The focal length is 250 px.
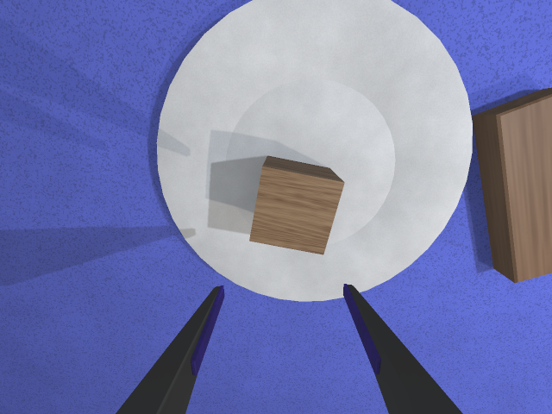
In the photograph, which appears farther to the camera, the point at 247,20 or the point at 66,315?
the point at 66,315

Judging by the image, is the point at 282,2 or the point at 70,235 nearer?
the point at 282,2

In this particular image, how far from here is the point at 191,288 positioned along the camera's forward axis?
241 mm

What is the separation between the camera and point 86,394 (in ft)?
0.971

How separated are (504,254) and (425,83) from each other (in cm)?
15.4

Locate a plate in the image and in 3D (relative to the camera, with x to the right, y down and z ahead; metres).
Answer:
(321,111), at (0.033, -0.070, 0.182)

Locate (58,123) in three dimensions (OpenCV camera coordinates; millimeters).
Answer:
(-172, -66, 194)

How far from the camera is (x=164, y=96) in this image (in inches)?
7.29

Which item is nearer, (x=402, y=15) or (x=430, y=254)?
(x=402, y=15)

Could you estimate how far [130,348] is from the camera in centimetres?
26.9

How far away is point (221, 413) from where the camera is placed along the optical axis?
0.984 ft

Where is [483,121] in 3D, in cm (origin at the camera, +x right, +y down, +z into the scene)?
(14.6, -6.1, 17.3)

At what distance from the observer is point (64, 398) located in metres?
0.299

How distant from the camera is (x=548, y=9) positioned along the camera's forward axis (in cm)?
16.1

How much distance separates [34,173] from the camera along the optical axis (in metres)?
0.208

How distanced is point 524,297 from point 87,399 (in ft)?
1.618

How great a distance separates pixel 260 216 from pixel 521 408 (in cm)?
38.9

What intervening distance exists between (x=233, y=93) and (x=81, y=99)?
11.9 cm

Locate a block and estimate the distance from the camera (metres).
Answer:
(295, 205), 0.153 metres
